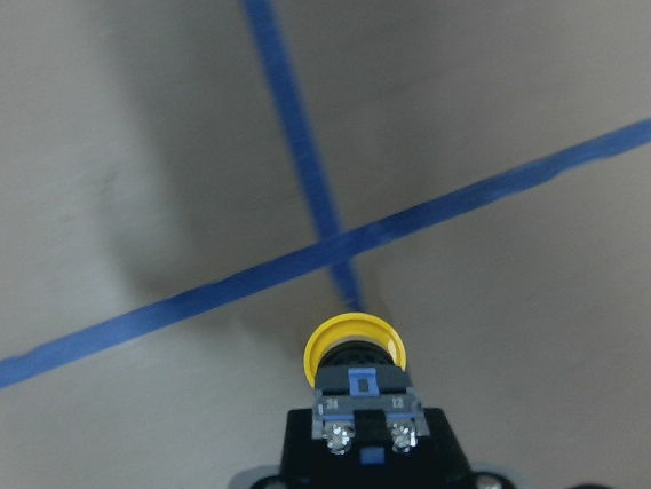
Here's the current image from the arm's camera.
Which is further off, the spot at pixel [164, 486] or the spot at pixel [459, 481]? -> The spot at pixel [164, 486].
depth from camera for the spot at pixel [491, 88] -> 21.1 centimetres.
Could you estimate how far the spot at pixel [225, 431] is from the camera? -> 21.2 centimetres.
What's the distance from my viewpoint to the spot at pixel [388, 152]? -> 20.7 centimetres.
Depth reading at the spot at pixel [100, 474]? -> 20.5 centimetres.
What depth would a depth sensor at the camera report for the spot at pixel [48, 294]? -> 19.2 centimetres.
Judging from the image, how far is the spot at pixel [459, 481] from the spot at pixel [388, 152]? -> 12.7 centimetres.
